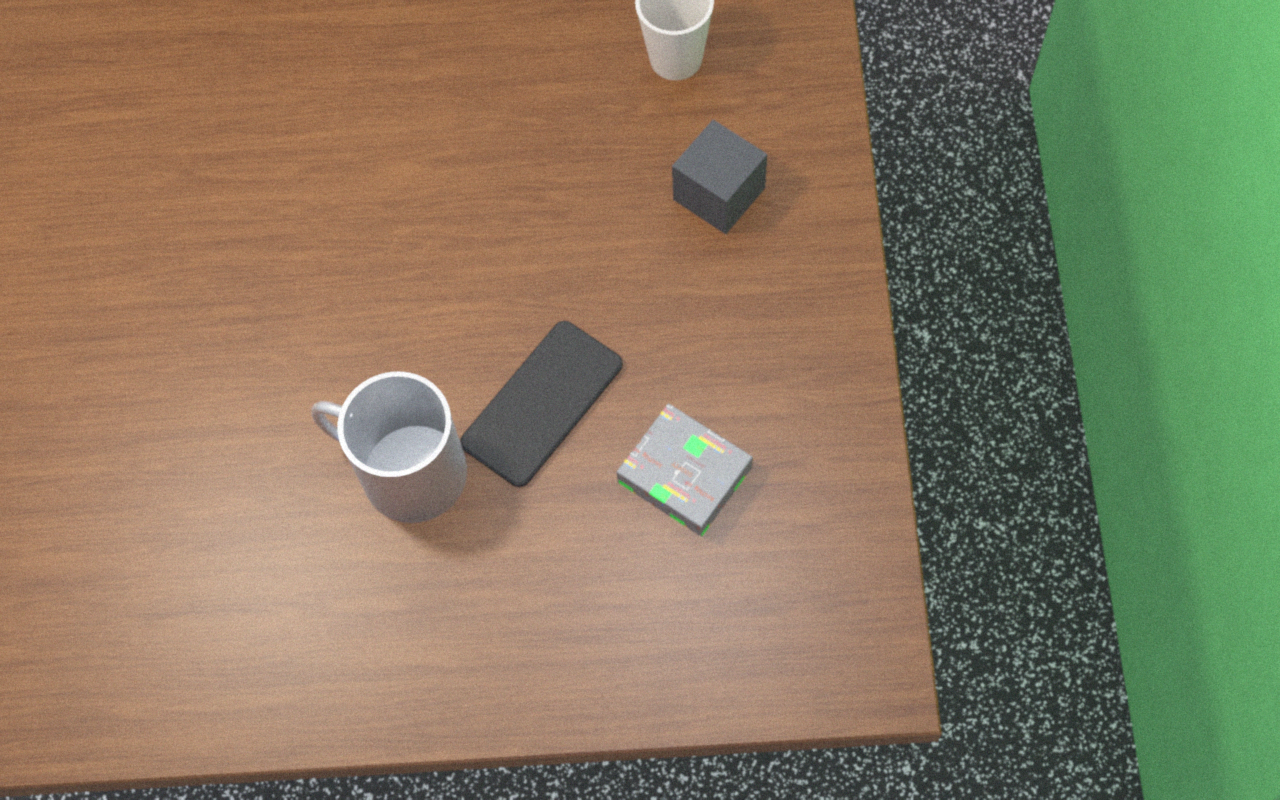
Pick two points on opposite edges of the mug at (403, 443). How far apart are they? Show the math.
Actual span ~ 12.5 cm
Endpoints: (362, 384), (448, 508)
Apparent span = sqrt((448 - 362)**2 + (508 - 384)**2) = 151 px
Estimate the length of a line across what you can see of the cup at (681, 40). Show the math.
Actual span ~ 5.2 cm
Endpoints: (645, 40), (705, 40)
Apparent span = 705 - 645 = 60 px
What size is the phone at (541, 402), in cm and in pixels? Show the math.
Actual span ~ 14.3 cm
Endpoints: (488, 467), (594, 338)
Apparent span = sqrt((594 - 488)**2 + (467 - 338)**2) = 167 px
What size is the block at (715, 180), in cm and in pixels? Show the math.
Actual span ~ 7.7 cm
Endpoints: (694, 213), (743, 139)
Apparent span = sqrt((743 - 694)**2 + (213 - 139)**2) = 89 px
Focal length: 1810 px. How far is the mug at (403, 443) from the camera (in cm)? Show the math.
Depth = focal length * actual span / apparent span = 1810 * 12.5 / 151 = 149.8 cm
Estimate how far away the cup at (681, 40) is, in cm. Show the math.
Depth = focal length * actual span / apparent span = 1810 * 5.2 / 60 = 156.9 cm
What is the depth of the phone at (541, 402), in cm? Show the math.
Depth = focal length * actual span / apparent span = 1810 * 14.3 / 167 = 155.0 cm
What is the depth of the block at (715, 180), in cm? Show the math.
Depth = focal length * actual span / apparent span = 1810 * 7.7 / 89 = 156.6 cm
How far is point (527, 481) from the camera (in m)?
1.473
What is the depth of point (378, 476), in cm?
137.6
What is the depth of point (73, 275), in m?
1.570
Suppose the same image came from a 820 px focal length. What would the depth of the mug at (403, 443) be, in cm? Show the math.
Depth = focal length * actual span / apparent span = 820 * 12.5 / 151 = 67.9 cm
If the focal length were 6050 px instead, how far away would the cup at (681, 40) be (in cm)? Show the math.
Depth = focal length * actual span / apparent span = 6050 * 5.2 / 60 = 524.3 cm
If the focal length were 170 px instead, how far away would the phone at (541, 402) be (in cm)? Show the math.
Depth = focal length * actual span / apparent span = 170 * 14.3 / 167 = 14.6 cm
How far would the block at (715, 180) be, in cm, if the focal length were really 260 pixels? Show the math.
Depth = focal length * actual span / apparent span = 260 * 7.7 / 89 = 22.5 cm
